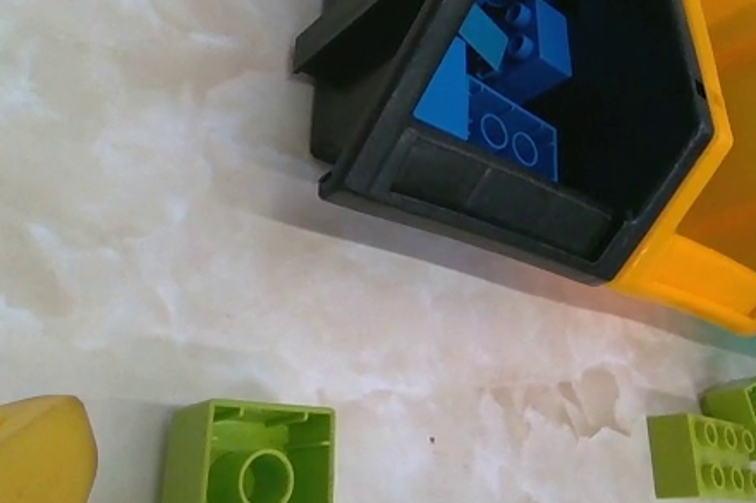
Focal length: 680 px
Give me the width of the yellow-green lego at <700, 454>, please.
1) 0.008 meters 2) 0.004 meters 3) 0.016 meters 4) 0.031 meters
4)
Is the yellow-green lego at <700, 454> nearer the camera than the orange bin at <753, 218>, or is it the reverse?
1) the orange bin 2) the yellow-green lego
2)
